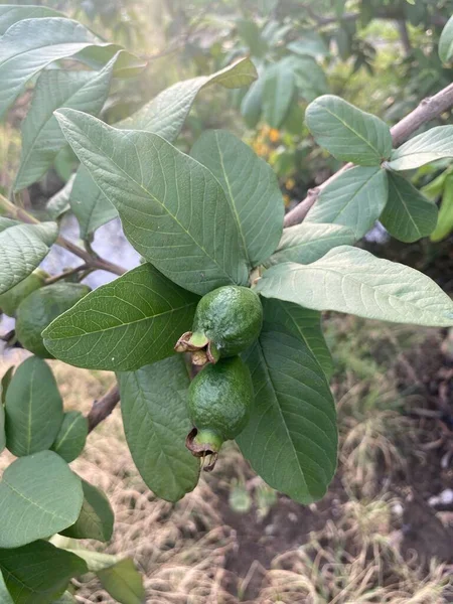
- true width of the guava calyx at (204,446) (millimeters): 15
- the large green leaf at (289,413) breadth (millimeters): 44
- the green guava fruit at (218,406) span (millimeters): 51
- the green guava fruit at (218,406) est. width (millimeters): 28
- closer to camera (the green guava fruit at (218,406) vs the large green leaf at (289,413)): green guava fruit
